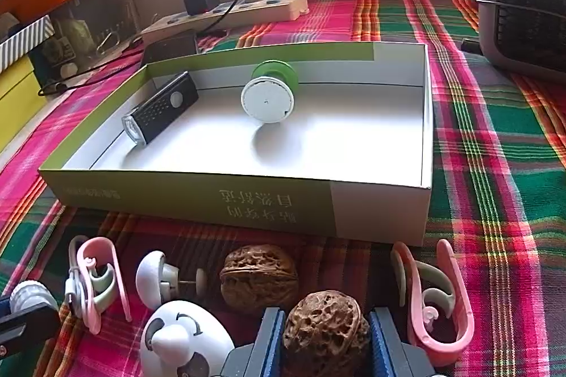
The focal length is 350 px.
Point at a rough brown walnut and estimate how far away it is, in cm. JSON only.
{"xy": [325, 335], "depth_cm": 10.6}
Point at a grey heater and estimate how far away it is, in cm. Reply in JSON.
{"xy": [544, 5], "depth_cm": 18.6}
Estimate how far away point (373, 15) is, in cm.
37.9
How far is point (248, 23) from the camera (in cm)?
40.1
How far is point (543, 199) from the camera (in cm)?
15.6
